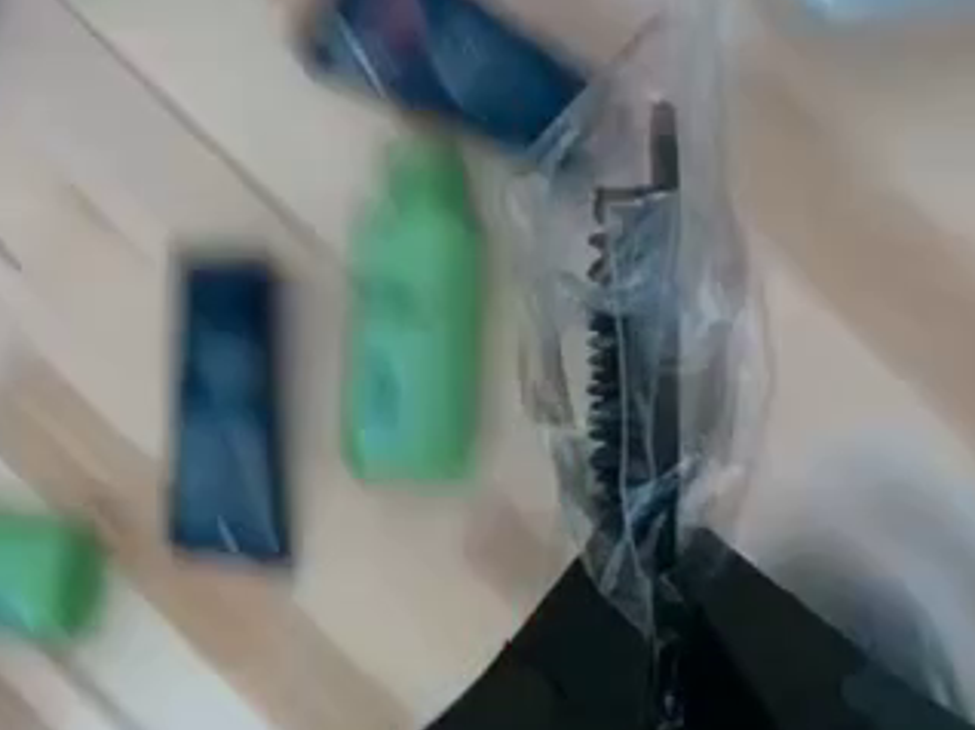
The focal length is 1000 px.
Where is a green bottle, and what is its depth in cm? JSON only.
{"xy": [415, 240], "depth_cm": 28.2}
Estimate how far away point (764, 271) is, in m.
0.29
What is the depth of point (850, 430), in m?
0.29
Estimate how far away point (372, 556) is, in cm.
32.2
